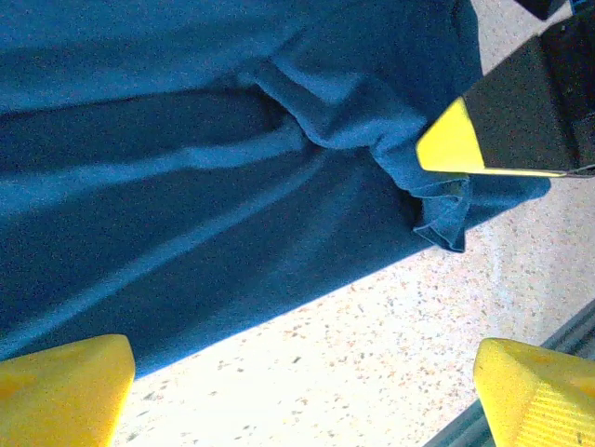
[request] distance from pixel [275, 113] to pixel [206, 183]?
(A) 6.0 cm (B) 3.4 cm (C) 1.9 cm (D) 1.1 cm
[reply] A
[request] which is deeper pixel [295, 433] or pixel [159, 291]
(A) pixel [159, 291] (B) pixel [295, 433]
[reply] B
[request] Which has more distance from the camera: pixel [502, 199] or pixel [173, 327]?
(A) pixel [502, 199] (B) pixel [173, 327]
[reply] A
[request] Measure the straight-line distance from pixel [320, 314] to pixel [502, 199].
(A) 11.8 cm (B) 7.4 cm (C) 4.6 cm (D) 18.8 cm
[reply] D
